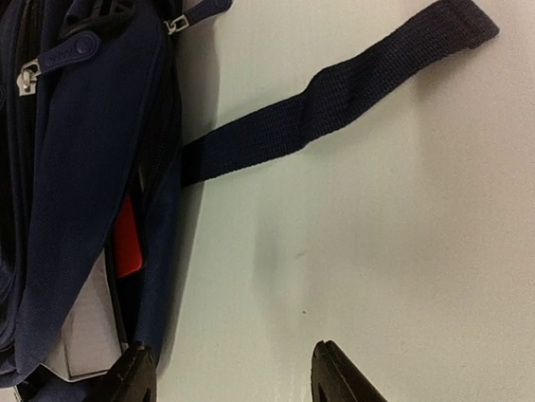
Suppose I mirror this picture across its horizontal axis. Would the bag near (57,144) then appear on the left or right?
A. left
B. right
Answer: A. left
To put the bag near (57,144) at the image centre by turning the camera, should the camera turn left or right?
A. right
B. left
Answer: B. left
